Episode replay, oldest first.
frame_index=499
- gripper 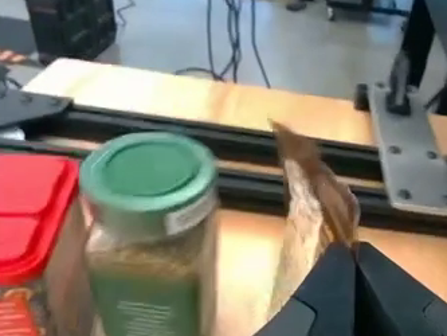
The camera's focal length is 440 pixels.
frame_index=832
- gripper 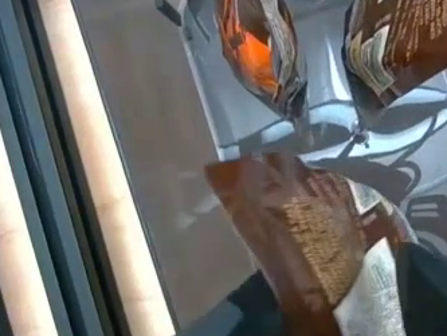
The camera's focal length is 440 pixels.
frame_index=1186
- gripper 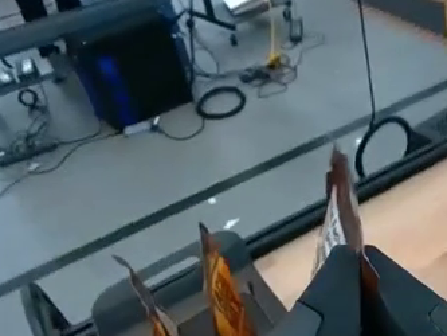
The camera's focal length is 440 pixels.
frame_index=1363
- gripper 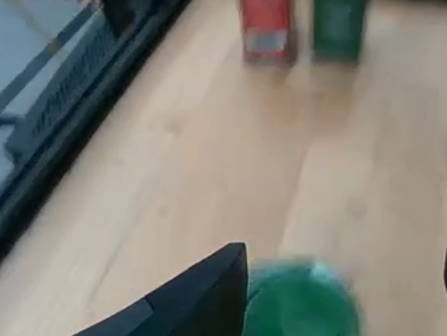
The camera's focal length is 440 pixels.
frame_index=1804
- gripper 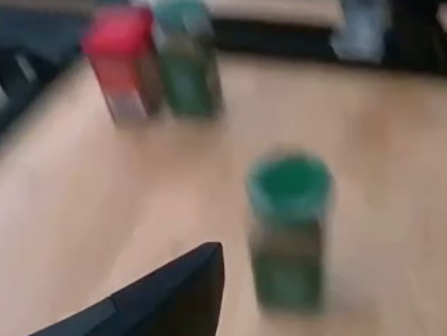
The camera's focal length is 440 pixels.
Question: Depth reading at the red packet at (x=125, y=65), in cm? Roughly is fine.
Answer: 40

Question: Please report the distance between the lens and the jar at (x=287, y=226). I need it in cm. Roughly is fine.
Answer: 21

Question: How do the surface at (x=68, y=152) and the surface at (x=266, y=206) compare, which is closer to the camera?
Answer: surface at (x=266, y=206)

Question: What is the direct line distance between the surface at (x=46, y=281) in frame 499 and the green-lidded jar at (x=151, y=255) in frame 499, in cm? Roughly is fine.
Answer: 4

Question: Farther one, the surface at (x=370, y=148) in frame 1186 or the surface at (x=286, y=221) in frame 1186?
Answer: surface at (x=370, y=148) in frame 1186

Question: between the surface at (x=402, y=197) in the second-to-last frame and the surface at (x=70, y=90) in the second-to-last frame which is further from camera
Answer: surface at (x=70, y=90) in the second-to-last frame

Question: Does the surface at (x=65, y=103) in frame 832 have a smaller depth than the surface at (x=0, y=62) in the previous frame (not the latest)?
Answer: Yes.

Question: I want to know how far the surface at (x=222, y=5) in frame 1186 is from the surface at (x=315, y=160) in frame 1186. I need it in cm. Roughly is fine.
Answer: 177

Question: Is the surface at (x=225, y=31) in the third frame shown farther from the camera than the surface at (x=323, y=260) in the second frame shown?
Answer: Yes.

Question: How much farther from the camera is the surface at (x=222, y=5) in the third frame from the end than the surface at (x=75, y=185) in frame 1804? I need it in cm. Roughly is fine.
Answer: 282

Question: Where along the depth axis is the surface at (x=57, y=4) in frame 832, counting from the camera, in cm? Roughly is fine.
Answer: 22

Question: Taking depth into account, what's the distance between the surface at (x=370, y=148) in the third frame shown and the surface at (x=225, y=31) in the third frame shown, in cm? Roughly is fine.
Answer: 175

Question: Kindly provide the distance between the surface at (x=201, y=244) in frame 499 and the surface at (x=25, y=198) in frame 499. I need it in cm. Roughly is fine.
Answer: 7

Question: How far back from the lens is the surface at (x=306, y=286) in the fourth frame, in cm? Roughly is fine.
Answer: 13

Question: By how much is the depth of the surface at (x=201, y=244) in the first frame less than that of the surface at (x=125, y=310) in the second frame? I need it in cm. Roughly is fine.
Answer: 5

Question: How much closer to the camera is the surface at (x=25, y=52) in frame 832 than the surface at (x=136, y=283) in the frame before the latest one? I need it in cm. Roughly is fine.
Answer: 5

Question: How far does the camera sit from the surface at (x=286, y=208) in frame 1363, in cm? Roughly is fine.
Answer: 28

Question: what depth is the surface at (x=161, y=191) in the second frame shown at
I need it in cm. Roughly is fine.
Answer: 20

